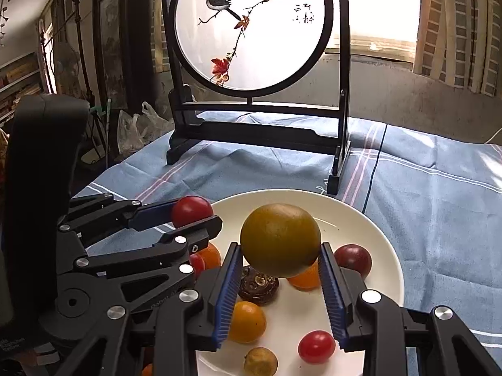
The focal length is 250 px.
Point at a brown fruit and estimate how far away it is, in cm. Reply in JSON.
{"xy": [280, 235], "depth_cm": 10.7}
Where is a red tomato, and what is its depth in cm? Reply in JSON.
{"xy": [316, 348], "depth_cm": 16.4}
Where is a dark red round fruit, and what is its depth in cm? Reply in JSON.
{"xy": [352, 257], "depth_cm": 22.3}
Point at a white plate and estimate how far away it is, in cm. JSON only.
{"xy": [296, 313], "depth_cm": 21.5}
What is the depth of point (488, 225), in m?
0.278
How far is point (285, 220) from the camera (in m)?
0.110
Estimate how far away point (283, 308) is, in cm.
22.0
